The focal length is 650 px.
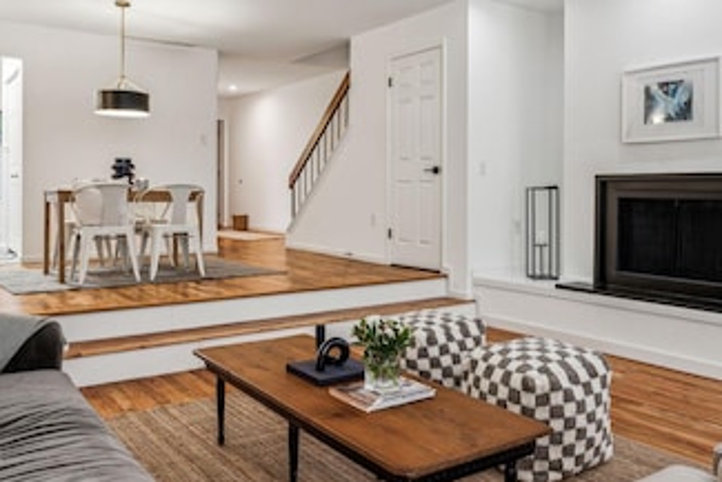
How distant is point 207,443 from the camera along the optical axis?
3.15 meters

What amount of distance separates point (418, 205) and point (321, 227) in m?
1.94

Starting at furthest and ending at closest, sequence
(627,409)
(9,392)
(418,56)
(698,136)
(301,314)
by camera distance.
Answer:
(418,56)
(301,314)
(698,136)
(627,409)
(9,392)

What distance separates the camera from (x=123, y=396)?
388 cm

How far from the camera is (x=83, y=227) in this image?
212 inches

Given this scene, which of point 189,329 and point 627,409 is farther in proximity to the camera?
point 189,329

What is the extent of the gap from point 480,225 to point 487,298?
64 centimetres

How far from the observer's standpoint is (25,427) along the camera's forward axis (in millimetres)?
2109

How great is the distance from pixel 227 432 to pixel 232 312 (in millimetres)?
1671

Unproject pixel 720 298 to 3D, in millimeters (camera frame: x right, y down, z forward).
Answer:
(2271, 357, 3994)

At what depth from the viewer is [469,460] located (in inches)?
73.6

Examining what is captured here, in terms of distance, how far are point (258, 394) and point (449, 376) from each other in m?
1.12

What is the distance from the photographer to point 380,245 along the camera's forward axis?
22.3 ft

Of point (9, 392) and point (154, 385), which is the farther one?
point (154, 385)

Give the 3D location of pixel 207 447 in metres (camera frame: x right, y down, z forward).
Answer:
(-0.68, 0.93, 3.10)

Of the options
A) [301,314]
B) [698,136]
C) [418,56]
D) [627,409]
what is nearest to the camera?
[627,409]

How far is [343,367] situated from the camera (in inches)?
103

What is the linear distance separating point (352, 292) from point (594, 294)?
191 centimetres

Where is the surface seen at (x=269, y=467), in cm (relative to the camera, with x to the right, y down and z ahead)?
(-37, 94, 287)

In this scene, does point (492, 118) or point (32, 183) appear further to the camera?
point (32, 183)

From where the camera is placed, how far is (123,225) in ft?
18.0

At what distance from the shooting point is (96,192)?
17.8 feet

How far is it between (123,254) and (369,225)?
2.62 meters
